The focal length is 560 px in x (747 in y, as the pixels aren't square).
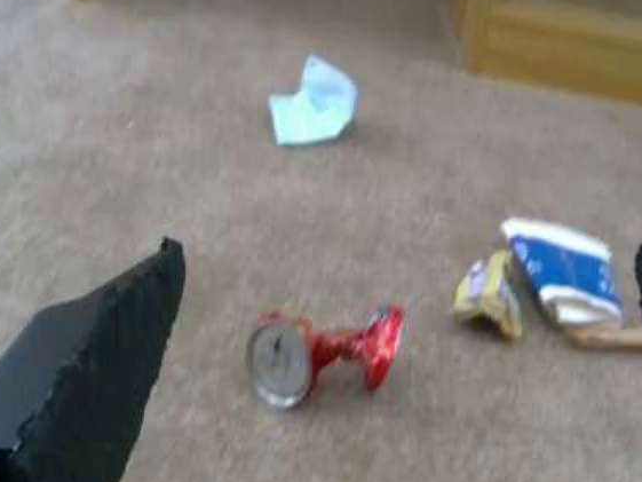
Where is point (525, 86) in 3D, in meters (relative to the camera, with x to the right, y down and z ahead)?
(0.365, -0.206, 0.958)

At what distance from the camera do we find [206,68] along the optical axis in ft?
2.828

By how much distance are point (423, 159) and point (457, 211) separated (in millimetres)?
103

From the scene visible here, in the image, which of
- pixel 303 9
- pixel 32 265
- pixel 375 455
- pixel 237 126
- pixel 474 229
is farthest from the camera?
pixel 303 9

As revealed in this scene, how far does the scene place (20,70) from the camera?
30.90 inches

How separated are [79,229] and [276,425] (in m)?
0.267

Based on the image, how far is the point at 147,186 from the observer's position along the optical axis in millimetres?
615

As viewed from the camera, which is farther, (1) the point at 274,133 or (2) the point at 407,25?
(2) the point at 407,25

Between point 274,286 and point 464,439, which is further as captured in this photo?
point 274,286

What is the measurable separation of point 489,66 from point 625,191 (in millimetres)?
328

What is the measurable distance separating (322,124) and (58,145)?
0.309m

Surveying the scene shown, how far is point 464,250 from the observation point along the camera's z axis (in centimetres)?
58.1

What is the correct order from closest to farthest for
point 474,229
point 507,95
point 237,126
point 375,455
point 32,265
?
point 375,455 → point 32,265 → point 474,229 → point 237,126 → point 507,95

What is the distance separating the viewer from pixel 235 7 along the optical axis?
1.084m

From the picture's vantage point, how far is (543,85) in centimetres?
96.5

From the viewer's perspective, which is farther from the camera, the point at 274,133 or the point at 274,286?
the point at 274,133

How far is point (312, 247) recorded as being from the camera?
56.2 centimetres

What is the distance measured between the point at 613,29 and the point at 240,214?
756mm

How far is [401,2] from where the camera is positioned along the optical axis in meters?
1.249

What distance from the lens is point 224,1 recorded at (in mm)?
1100

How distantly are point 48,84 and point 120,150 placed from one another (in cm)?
18.3

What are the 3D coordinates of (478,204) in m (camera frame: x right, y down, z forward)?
(0.192, -0.033, 0.655)

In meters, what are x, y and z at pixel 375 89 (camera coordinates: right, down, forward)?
(0.089, -0.177, 0.868)
